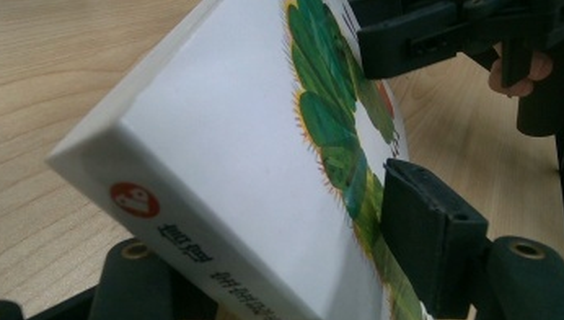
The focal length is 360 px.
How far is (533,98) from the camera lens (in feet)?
0.672

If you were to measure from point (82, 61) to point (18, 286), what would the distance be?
102mm

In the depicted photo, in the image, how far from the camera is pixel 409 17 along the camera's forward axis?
15.2 cm

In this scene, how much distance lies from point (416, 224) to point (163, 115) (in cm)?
5.9

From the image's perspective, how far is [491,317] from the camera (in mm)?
65

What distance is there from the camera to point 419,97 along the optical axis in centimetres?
28.9

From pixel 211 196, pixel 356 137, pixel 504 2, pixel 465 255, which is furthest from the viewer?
pixel 504 2

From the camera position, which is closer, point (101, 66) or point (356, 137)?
point (356, 137)

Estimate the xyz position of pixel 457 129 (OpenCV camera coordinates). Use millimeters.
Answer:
(137, -23, 281)

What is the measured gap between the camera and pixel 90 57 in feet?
0.526

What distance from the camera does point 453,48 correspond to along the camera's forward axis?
15.7 cm

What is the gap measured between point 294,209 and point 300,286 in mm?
13

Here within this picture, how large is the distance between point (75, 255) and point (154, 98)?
0.280 feet

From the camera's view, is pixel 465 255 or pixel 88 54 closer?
pixel 465 255

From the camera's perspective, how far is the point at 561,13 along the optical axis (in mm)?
142

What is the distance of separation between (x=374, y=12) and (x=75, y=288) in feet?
0.645

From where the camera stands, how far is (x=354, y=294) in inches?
2.94

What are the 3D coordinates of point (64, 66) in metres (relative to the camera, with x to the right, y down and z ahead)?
(-0.094, -0.041, 0.150)

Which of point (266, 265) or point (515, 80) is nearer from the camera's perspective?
point (266, 265)

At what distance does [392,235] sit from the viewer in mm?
90

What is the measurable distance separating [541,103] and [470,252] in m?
0.181

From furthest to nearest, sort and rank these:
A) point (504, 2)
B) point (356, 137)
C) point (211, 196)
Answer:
point (504, 2)
point (356, 137)
point (211, 196)

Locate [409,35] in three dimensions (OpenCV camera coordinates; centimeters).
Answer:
(5.4, -5.3, 15.3)
